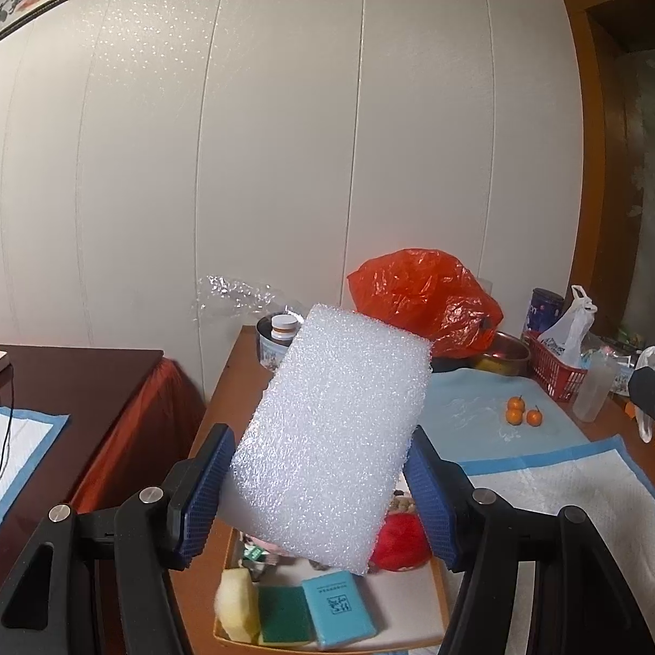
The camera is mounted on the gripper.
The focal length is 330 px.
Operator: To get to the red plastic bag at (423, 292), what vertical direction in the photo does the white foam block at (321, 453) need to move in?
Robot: Up.
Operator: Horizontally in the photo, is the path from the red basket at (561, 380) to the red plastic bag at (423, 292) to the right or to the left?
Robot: Left.
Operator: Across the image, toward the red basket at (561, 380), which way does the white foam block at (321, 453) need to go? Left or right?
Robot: Right.
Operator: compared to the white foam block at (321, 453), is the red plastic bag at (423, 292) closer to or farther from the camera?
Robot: Farther.
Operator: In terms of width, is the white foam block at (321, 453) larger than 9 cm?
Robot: No.
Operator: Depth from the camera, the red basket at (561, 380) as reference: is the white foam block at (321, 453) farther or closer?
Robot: Closer.
